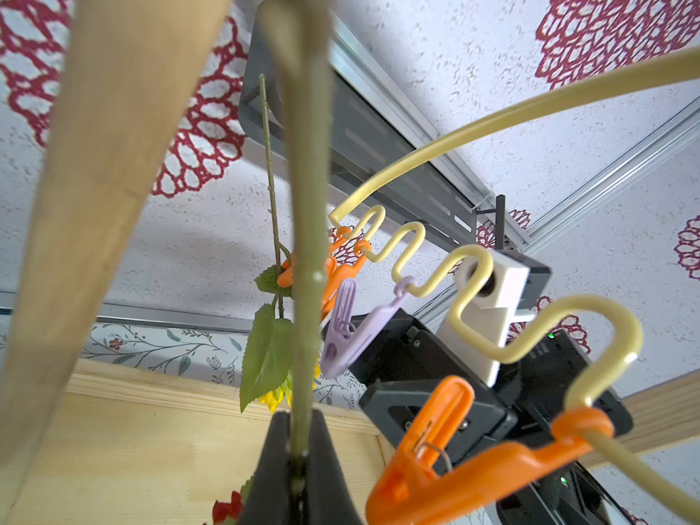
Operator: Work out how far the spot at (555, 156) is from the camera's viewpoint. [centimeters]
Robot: ~61.6 cm
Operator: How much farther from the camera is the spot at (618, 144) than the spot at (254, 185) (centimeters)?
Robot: ~30.5 cm
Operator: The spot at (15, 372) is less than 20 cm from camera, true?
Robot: yes
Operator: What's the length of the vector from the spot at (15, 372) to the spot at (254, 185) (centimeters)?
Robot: ~32.9 cm
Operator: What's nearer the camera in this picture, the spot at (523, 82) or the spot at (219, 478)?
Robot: the spot at (219, 478)
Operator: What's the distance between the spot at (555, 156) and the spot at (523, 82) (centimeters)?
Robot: ~23.4 cm
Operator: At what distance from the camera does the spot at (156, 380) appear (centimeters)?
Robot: ~31.0 cm
